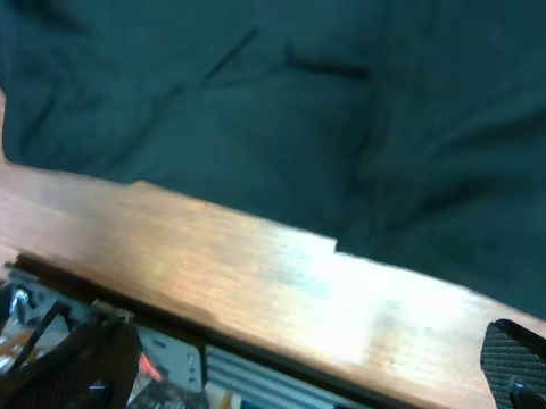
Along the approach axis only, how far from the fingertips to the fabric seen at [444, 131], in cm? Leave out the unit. 12.9
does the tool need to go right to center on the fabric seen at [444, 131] Yes
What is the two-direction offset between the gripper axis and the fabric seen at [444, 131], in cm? right: 7.3, up: 2.3
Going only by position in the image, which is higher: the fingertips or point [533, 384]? The fingertips
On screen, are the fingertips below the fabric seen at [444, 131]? Yes
